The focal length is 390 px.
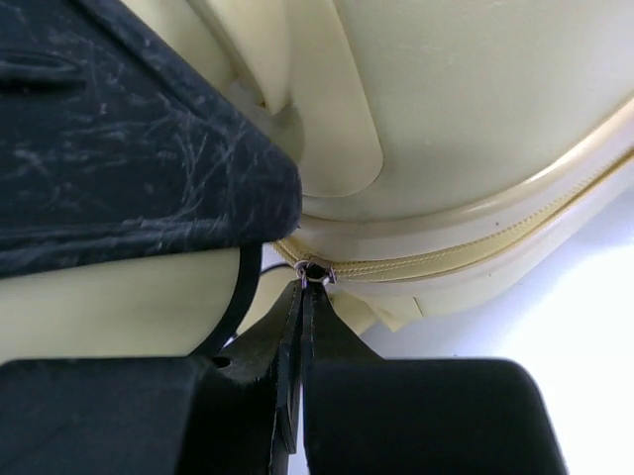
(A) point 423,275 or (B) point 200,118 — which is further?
(A) point 423,275

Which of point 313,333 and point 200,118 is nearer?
point 200,118

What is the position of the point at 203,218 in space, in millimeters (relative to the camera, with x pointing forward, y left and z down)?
(67, 19, -3)

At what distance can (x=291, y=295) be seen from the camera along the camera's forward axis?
0.13m

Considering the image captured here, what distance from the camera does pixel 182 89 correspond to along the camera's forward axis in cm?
6.1

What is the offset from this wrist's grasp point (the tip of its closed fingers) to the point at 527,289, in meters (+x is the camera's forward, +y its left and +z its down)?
(0.066, -0.121, 0.009)

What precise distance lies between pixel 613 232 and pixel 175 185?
0.23 m

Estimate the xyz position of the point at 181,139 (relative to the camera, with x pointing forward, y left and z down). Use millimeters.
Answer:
(63, 21, -16)

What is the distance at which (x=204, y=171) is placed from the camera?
6.5 cm

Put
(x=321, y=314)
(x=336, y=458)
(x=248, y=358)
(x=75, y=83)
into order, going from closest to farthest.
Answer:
(x=336, y=458)
(x=75, y=83)
(x=248, y=358)
(x=321, y=314)

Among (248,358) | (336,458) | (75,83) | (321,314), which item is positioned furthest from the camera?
(321,314)

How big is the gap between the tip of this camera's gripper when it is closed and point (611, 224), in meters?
0.17

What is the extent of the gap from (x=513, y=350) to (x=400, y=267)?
0.12 metres

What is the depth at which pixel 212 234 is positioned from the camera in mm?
69

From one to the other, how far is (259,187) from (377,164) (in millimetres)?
44

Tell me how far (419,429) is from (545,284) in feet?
0.70

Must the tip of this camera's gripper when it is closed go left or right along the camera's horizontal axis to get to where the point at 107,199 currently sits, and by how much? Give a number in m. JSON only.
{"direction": "left", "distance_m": 0.026}

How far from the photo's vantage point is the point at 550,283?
211 millimetres

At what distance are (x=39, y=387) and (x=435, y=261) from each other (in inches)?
4.48

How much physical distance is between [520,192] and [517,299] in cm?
12.4

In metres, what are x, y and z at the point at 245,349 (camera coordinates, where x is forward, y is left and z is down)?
(0.085, 0.015, 0.024)

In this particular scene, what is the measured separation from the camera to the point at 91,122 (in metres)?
0.06

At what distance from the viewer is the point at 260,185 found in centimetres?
7.1

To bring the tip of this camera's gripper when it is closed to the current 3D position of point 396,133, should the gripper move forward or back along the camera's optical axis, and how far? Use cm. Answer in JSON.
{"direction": "back", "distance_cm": 5.2}

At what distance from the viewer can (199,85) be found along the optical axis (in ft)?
0.20

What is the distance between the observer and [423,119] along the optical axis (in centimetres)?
9.4

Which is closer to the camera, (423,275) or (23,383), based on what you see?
(23,383)
